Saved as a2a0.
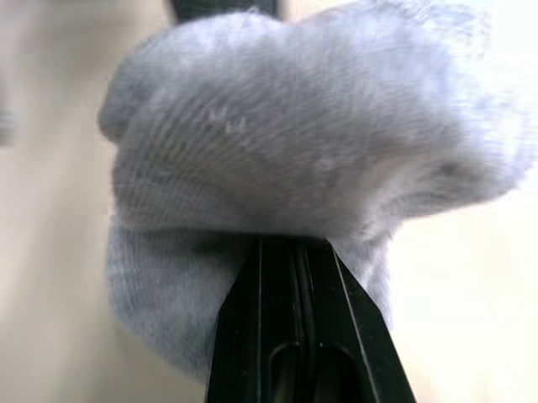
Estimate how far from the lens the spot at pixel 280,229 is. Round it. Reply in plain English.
7 centimetres.
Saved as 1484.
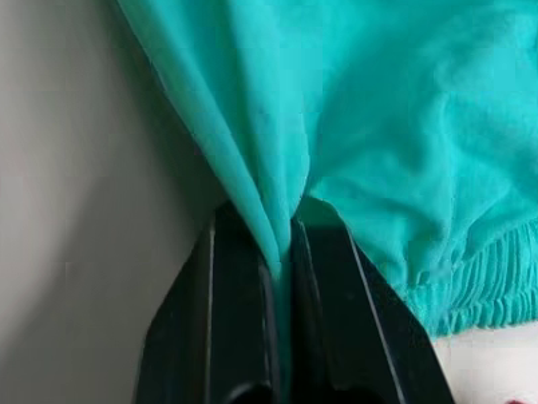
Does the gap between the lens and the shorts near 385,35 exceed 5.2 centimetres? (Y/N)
Y.
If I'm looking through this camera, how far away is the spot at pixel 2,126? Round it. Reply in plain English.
Somewhere near 8 centimetres.
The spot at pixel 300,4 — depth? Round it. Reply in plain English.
Around 11 centimetres.
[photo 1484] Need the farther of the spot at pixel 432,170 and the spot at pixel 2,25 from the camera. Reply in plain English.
The spot at pixel 432,170 is deeper.
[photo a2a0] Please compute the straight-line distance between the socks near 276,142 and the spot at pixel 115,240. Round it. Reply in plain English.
5 centimetres or so.
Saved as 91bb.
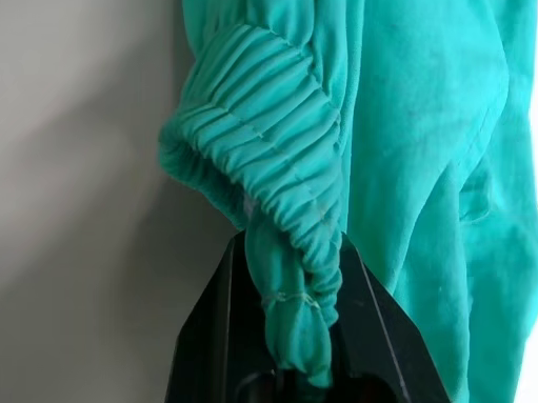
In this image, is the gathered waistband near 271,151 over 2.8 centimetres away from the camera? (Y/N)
Y.
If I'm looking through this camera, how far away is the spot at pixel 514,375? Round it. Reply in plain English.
It's 15 centimetres away.
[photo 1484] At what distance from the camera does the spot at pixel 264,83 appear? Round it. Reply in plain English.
The depth is 8 centimetres.
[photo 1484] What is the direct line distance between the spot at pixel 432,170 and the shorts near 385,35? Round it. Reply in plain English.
Somewhere around 3 centimetres.
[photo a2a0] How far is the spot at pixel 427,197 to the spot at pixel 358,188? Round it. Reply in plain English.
The distance is about 2 centimetres.
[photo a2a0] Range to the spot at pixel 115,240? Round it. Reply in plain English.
Somewhere near 8 centimetres.
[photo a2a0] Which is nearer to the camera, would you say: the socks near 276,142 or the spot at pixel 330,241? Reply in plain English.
The socks near 276,142 is in front.
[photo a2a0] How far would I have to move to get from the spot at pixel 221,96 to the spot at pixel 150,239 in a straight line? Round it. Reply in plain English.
About 5 centimetres apart.
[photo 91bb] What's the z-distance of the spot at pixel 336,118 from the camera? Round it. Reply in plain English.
Somewhere near 7 centimetres.
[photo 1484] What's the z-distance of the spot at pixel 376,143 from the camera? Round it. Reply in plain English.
About 10 centimetres.
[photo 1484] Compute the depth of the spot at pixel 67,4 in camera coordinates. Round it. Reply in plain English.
Approximately 9 centimetres.
